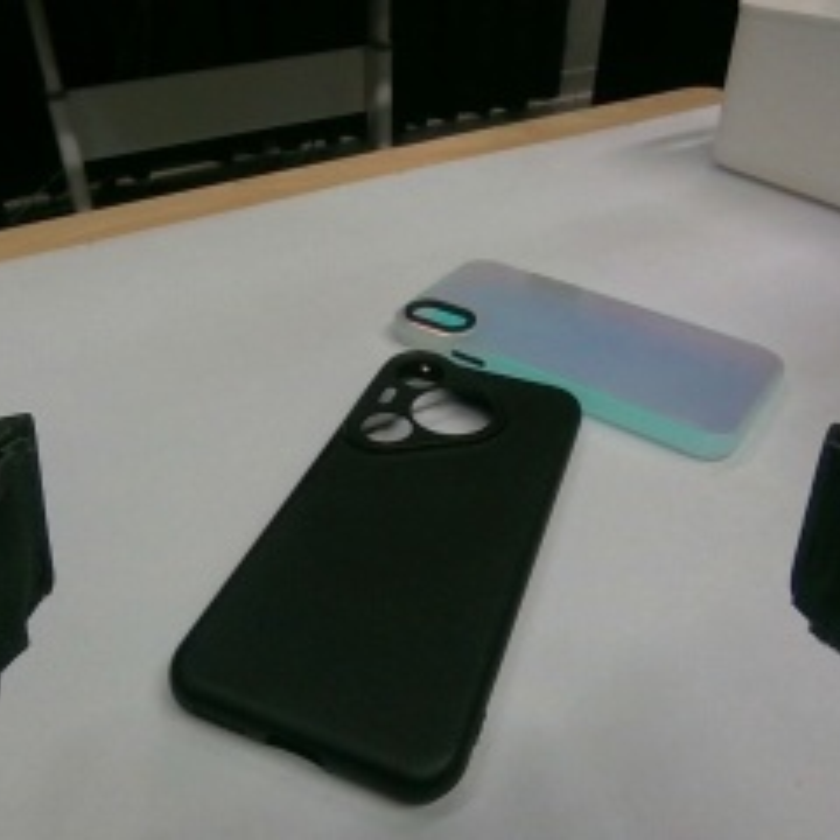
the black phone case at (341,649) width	8 centimeters
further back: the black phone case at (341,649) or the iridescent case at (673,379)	the iridescent case
